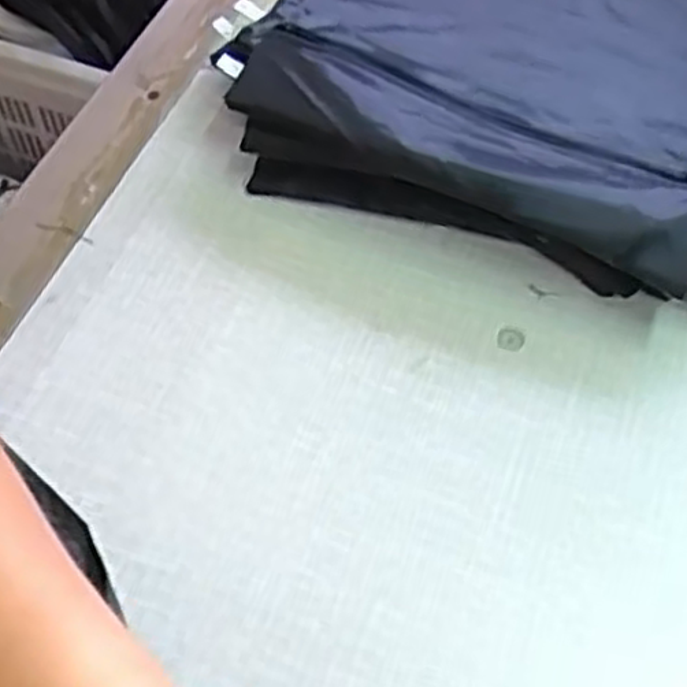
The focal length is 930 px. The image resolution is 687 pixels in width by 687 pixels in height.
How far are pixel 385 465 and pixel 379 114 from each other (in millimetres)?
200

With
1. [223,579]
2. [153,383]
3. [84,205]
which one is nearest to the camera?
[223,579]

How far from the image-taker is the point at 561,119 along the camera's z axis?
1.721 ft

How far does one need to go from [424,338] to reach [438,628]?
14.4 centimetres

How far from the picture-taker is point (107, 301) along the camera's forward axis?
48.3cm

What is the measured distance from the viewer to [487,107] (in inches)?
20.83

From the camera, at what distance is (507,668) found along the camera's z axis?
0.395m

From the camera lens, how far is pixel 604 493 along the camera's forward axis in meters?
0.433

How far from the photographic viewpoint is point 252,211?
0.519m

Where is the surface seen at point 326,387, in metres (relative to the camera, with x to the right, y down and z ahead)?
(-0.008, 0.022, 0.461)

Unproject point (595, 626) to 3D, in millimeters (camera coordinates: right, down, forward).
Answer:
(109, 122, 404)

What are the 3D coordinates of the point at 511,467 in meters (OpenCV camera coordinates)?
(0.079, 0.058, 0.439)

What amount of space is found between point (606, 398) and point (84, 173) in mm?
307

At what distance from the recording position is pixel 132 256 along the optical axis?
49.8cm

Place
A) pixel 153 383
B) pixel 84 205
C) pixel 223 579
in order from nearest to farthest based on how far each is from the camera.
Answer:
1. pixel 223 579
2. pixel 153 383
3. pixel 84 205

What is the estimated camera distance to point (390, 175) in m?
0.493

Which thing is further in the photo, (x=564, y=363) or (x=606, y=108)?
(x=606, y=108)

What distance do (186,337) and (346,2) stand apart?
252 mm

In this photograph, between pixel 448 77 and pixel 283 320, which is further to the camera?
pixel 448 77

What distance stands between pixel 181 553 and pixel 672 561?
21.9 centimetres

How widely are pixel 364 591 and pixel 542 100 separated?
0.297 m

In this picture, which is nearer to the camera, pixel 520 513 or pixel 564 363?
pixel 520 513

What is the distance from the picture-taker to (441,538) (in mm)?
420
